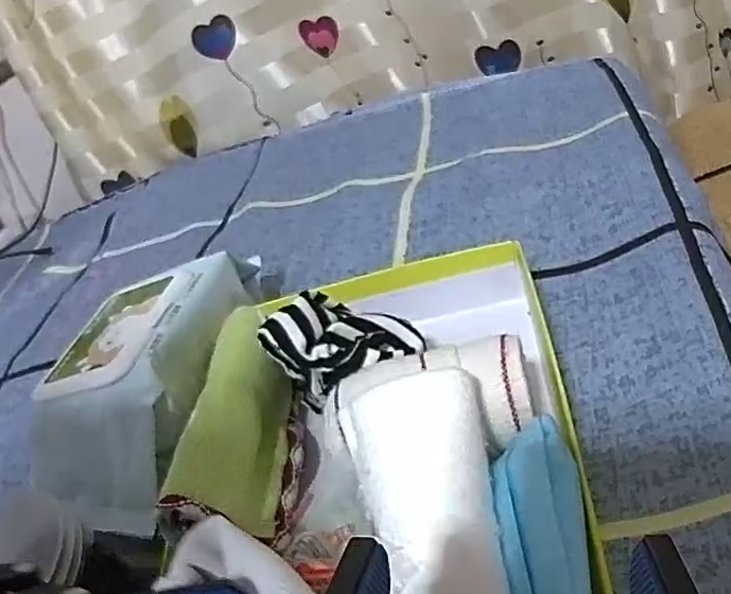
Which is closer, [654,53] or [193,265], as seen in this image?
[193,265]

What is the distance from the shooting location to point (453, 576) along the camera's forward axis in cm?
16.8

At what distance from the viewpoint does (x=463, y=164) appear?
46.1 centimetres

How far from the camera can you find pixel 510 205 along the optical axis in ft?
1.287

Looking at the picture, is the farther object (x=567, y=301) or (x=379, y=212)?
(x=379, y=212)

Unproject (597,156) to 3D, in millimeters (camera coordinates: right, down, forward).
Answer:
(145, -93, 394)

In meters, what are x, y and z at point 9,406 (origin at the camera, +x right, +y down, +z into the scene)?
(-0.273, 0.071, 0.436)

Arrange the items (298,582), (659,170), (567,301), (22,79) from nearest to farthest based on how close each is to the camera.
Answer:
(298,582) → (567,301) → (659,170) → (22,79)

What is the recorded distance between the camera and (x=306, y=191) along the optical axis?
0.521 m

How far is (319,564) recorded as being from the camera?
0.694ft

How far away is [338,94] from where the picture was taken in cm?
69.3

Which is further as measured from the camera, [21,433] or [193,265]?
[21,433]

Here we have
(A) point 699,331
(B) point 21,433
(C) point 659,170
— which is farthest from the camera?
(B) point 21,433

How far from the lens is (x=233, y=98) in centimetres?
66.4

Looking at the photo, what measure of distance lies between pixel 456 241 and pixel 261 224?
177 mm

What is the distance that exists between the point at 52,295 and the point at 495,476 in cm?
50.8

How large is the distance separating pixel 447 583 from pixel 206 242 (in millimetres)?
396

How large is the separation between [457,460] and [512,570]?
3.7 cm

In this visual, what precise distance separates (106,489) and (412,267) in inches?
6.91

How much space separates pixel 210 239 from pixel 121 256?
0.112 m

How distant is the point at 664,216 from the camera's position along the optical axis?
0.312 m

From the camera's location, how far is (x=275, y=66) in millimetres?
657

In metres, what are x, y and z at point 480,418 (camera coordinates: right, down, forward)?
(0.036, 0.038, 0.201)
